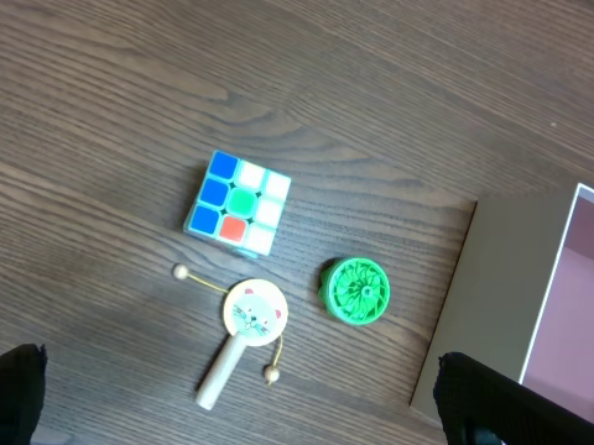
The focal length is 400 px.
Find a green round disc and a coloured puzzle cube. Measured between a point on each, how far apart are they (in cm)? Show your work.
Green round disc: at (355, 284), depth ≈ 30.9 cm
Coloured puzzle cube: at (239, 203), depth ≈ 26.3 cm
Difference across the image ≈ 10.8 cm
Depth difference = 30.9 − 26.3 = 4.6 cm
Total distance = √(difference across the image² + depth difference²) = √(10.8² + 4.6²) = 11.7 cm
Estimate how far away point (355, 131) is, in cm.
34.6
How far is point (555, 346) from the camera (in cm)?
36.2
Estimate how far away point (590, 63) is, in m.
0.402
